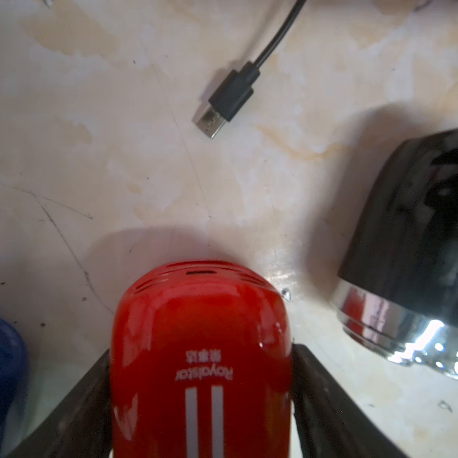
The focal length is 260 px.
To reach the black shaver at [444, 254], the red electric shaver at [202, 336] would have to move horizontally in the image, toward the right.
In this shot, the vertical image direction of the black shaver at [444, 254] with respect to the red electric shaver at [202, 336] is up.
